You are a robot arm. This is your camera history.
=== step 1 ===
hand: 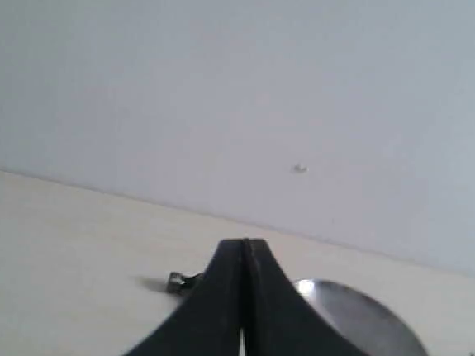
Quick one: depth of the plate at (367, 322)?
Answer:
55.8 cm
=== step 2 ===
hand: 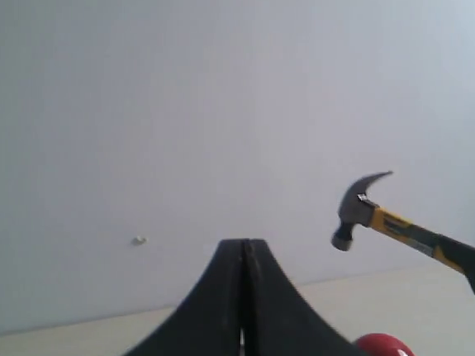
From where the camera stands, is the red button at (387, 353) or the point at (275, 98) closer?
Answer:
the red button at (387, 353)
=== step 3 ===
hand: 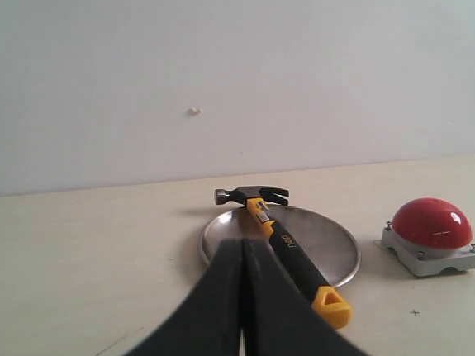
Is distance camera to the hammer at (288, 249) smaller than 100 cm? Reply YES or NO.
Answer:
YES
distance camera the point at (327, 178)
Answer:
74.5 cm
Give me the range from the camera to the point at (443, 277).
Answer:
49.0 cm
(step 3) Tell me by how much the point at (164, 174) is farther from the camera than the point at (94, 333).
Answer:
30.6 cm
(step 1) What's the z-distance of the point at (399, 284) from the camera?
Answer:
68.2 cm
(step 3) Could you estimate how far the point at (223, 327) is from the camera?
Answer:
7.4 cm
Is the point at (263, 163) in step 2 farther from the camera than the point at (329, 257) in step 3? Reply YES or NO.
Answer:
YES
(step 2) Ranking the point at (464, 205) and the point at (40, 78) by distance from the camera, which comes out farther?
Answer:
the point at (464, 205)
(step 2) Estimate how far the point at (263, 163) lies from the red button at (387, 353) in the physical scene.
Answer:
35.3 cm
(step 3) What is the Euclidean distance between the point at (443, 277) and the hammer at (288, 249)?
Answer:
20.7 cm
